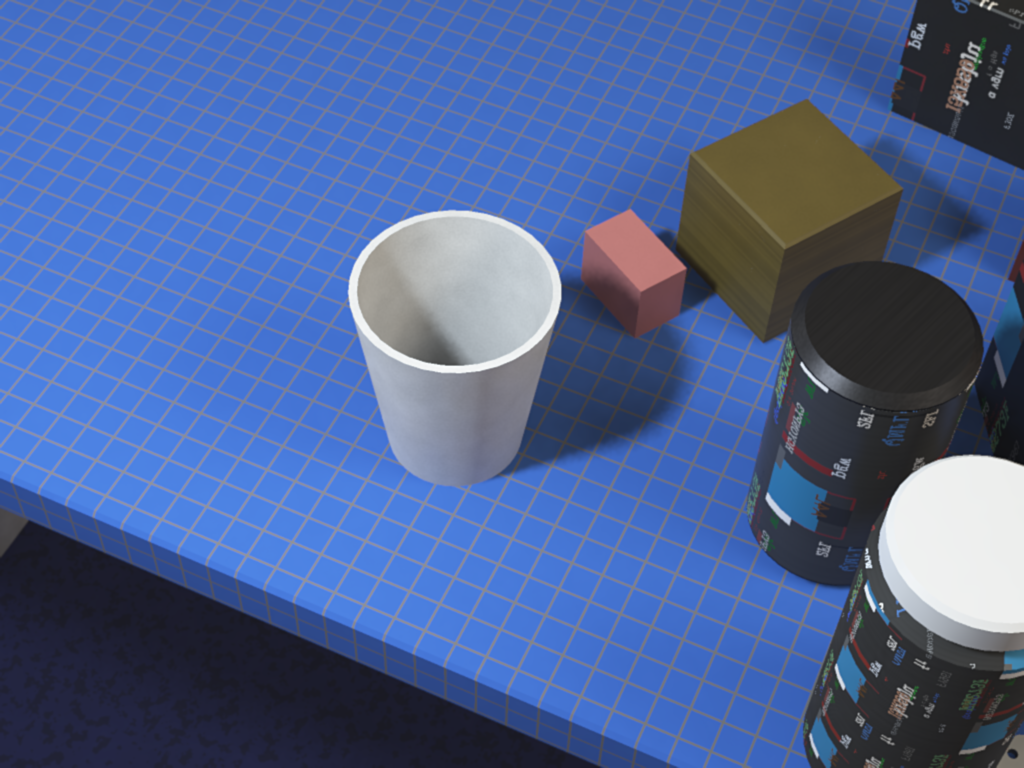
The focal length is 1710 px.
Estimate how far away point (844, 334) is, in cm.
58.3
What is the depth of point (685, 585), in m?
0.663
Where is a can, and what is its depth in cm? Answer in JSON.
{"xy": [857, 410], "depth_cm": 57.3}
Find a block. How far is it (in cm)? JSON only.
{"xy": [782, 212], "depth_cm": 69.7}
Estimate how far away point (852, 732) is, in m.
0.567
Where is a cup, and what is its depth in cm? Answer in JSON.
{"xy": [455, 318], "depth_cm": 69.2}
